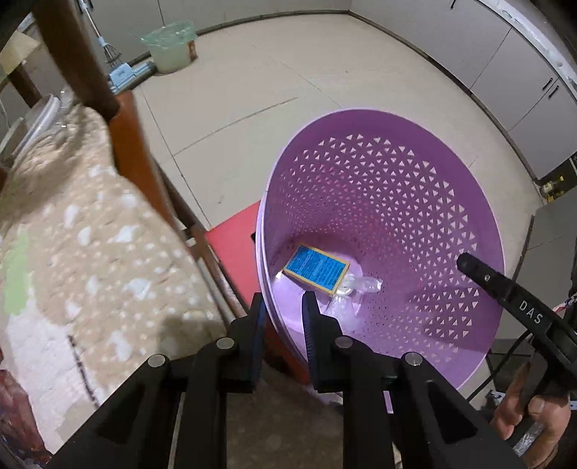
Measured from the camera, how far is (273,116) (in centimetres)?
69.6

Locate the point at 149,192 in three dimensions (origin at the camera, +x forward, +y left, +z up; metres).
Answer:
(0.115, 0.082, 0.026)

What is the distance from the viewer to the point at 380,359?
6.9 centimetres

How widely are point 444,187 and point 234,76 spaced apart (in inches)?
36.72

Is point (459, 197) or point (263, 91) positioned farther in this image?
point (263, 91)

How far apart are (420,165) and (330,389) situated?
181 millimetres

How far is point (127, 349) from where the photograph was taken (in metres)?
0.08

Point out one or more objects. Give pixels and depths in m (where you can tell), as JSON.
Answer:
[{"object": "speckled beige cloth", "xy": [83, 235]}, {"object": "brown wooden chair", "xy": [131, 142], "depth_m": 0.128}, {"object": "tall purple perforated plastic basket", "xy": [379, 201], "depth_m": 0.203}, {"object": "small green-lined bin", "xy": [172, 46]}, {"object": "crumpled clear plastic wrapper", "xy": [368, 284]}, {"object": "mop", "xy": [123, 73]}]

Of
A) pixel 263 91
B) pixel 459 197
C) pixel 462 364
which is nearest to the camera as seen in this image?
pixel 462 364

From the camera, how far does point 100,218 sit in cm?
9.2

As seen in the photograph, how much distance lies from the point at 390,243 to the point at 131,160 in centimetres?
23.4

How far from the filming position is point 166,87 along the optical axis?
28.62 inches

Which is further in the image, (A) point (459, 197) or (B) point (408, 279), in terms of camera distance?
(B) point (408, 279)

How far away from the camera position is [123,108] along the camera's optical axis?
0.460 ft

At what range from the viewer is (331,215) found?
21.7 centimetres

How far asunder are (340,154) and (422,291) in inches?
5.69

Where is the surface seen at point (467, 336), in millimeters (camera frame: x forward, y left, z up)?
(130, -147, -82)

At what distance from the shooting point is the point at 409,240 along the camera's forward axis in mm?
198
